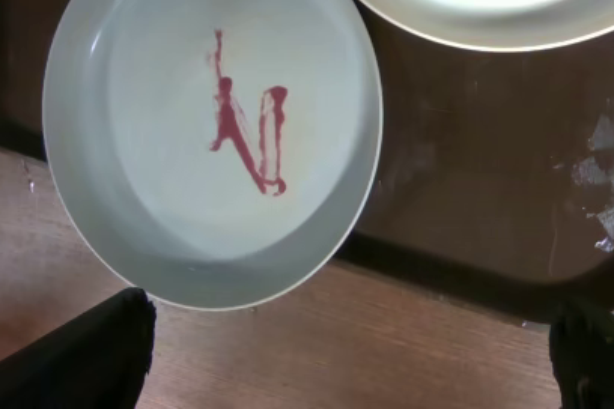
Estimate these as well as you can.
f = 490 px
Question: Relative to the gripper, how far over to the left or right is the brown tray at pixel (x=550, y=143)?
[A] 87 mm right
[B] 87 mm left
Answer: A

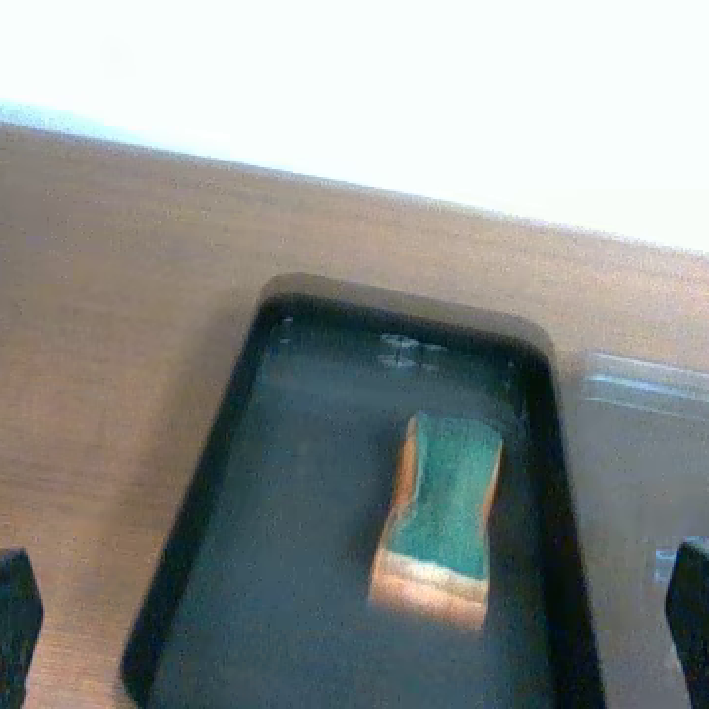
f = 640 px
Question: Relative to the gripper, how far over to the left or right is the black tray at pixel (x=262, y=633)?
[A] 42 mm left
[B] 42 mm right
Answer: A

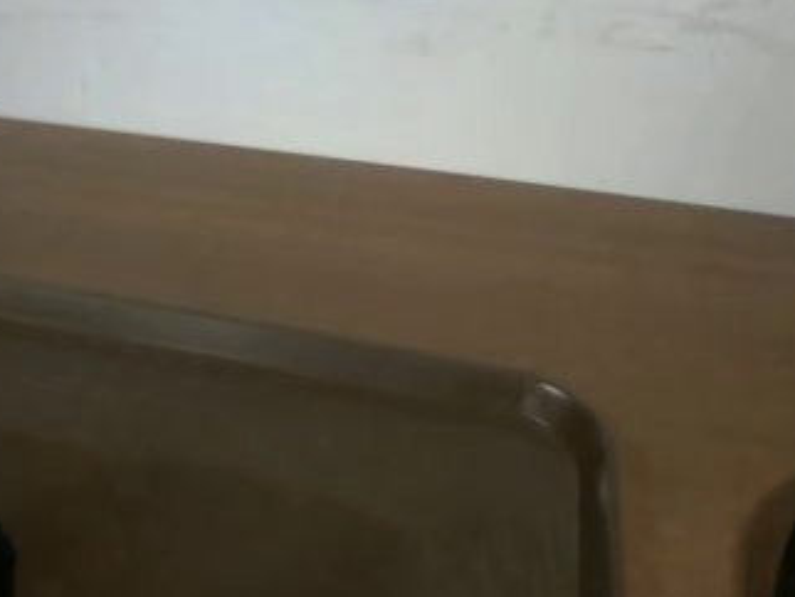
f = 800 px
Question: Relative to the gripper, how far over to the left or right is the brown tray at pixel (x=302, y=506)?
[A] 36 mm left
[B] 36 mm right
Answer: A

